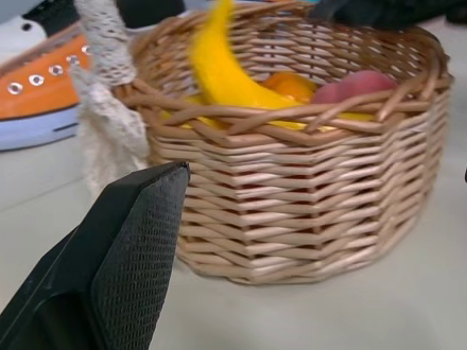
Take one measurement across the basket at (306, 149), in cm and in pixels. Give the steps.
Physical span ≈ 19.2 cm
Endpoints: (81, 107), (435, 173)
Apparent span = √((435 − 81)² + (173 − 107)²) = 360 px
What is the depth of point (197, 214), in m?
0.20
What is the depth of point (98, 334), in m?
0.06
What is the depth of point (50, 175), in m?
0.33
